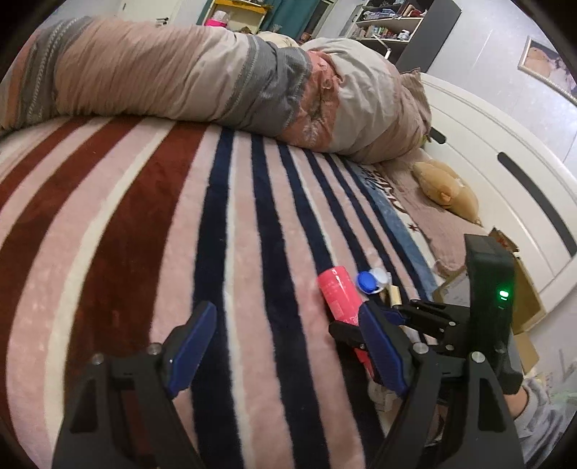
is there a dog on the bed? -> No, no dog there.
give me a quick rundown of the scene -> A bed with a striped sheet fills most of the view, with a rolled-up quilt along its far side. Black gripper hardware with blue pads is in the foreground, near a red bottle-like item and a few other small things on the bed. Shelves with assorted items are in the background.
Estimate the distance between the camera and the rolled quilt at [216, 72]. Reply in plain English. -> I'd estimate 12.3 inches.
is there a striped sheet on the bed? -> Yes, the bed has a striped sheet on it.
